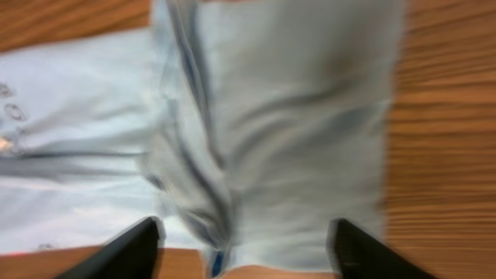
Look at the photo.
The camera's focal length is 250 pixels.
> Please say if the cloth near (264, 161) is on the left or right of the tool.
right
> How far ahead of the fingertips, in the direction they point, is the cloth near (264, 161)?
7.9 centimetres
